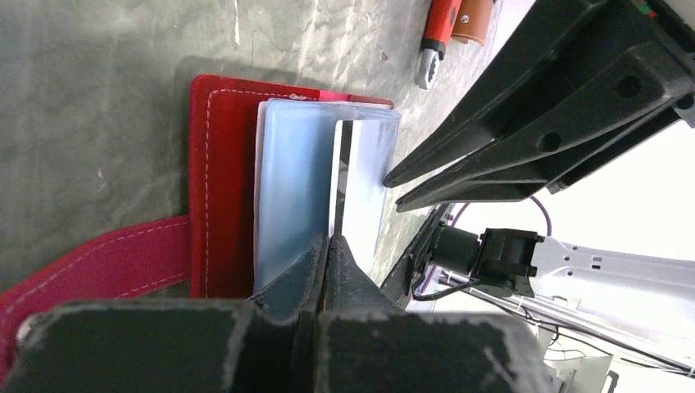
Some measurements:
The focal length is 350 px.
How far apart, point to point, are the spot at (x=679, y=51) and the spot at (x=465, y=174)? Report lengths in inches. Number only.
3.3
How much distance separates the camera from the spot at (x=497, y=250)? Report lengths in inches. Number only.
18.3
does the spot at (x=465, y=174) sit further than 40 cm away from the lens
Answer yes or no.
no
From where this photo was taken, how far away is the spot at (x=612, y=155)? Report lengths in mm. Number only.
167
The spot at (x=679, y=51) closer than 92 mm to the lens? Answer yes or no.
no
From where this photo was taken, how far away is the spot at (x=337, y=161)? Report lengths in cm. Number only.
13.8
